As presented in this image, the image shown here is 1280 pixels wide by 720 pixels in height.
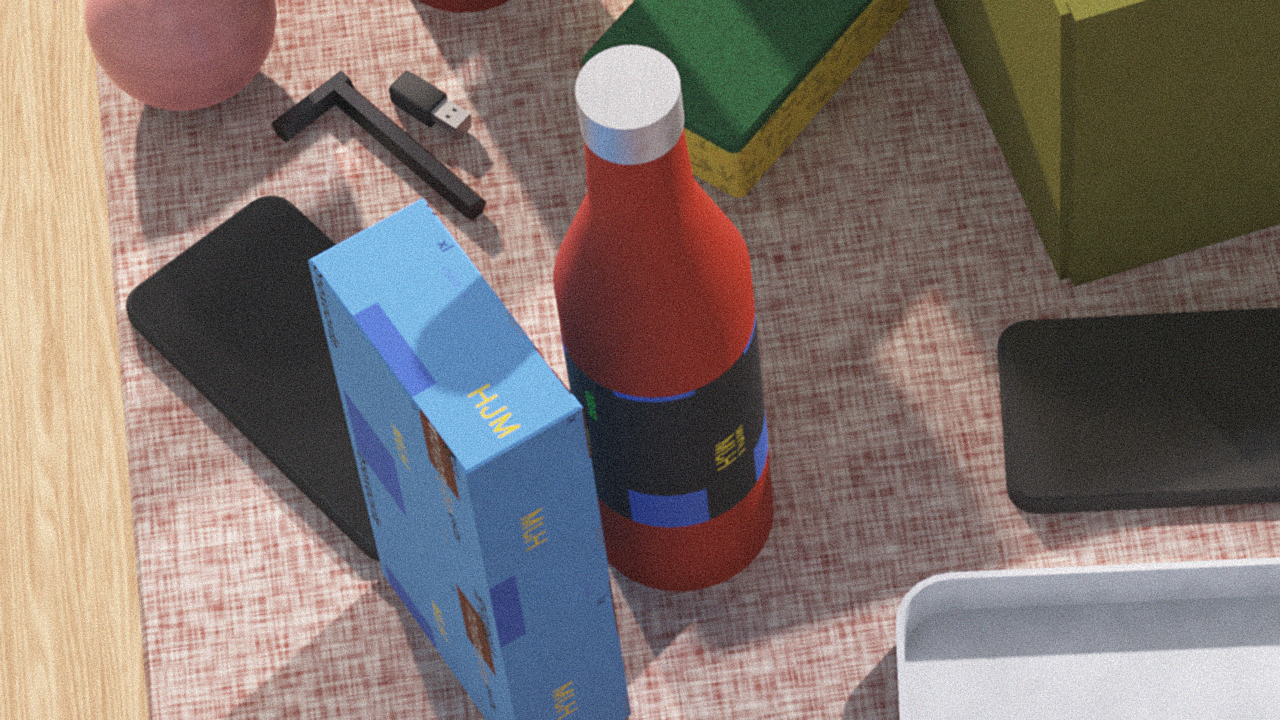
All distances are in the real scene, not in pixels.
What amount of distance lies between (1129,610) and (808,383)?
0.452ft

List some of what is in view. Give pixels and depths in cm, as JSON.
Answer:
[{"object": "bottle", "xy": [661, 339], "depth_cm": 133.5}, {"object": "box", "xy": [472, 473], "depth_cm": 127.2}]

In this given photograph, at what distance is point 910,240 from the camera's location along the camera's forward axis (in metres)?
1.523

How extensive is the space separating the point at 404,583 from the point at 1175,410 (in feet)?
0.848

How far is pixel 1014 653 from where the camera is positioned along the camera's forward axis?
56.21 inches

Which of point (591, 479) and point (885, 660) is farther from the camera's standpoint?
point (885, 660)

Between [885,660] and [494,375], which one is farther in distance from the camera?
[885,660]

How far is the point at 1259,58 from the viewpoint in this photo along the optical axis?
1434 mm

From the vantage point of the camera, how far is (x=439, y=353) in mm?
1293

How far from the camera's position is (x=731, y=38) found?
1.536 m

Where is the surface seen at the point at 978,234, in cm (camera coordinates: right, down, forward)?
(11.5, -4.3, 152.3)

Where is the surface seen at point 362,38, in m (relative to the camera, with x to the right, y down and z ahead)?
(-0.098, -0.114, 1.590)

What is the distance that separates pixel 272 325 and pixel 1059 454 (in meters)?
0.269

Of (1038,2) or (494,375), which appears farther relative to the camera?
(1038,2)

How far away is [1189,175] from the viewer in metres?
1.475

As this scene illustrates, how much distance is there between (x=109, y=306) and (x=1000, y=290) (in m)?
1.184

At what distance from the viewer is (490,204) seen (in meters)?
1.545

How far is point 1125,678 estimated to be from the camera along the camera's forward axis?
1.420 meters
